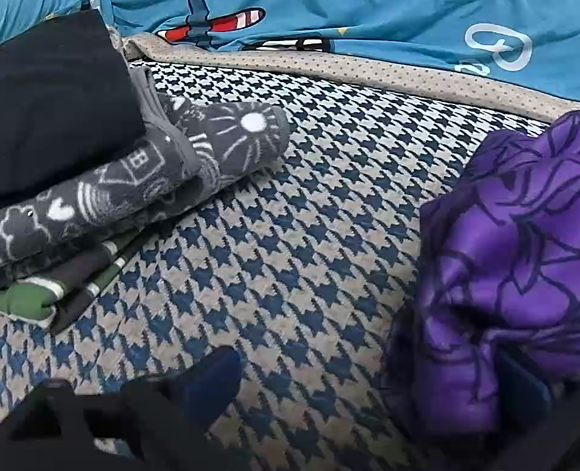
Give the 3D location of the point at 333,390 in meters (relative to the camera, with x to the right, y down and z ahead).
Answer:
(0.020, 0.076, 0.211)

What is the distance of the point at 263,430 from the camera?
0.642ft

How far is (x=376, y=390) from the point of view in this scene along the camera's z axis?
20.9 centimetres

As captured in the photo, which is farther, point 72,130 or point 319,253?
point 319,253

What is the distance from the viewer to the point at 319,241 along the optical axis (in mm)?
290

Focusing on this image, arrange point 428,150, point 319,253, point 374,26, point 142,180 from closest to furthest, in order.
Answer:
point 142,180 < point 319,253 < point 428,150 < point 374,26

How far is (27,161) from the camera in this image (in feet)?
0.71

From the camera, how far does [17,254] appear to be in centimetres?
21.7

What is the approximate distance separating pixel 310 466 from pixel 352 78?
39.4cm

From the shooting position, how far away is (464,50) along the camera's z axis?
16.66 inches

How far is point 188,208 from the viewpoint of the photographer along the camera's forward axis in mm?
294

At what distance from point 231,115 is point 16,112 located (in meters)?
0.14

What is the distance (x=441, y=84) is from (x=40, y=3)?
0.54m

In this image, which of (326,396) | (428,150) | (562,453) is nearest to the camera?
(562,453)

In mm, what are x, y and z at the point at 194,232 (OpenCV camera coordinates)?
(-63, -2, 292)

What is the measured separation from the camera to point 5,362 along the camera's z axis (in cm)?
22.2

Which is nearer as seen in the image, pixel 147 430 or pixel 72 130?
pixel 147 430

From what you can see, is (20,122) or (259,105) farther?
(259,105)

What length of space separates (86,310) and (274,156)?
0.532ft

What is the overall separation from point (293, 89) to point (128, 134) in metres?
0.26

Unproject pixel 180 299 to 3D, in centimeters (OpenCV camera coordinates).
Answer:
(-6.4, 3.7, 25.6)

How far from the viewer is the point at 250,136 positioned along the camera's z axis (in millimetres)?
292

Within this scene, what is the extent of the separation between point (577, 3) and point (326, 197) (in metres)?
0.34
